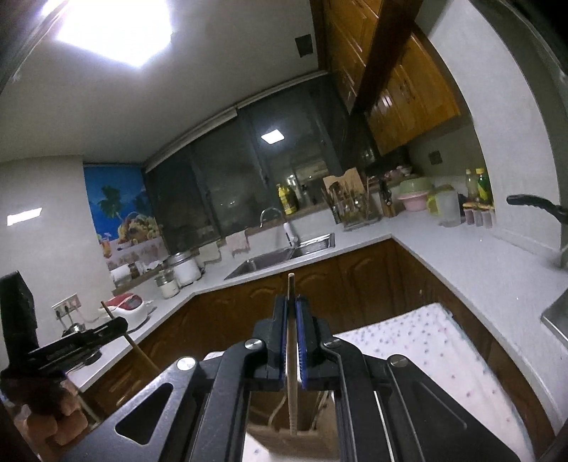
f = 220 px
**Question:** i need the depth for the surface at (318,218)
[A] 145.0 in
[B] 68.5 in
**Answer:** B

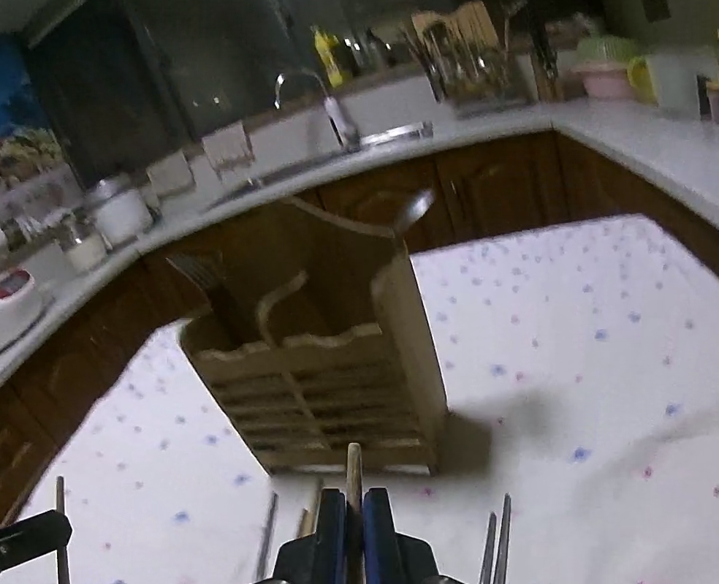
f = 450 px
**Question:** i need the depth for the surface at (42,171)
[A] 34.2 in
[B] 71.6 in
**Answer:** B

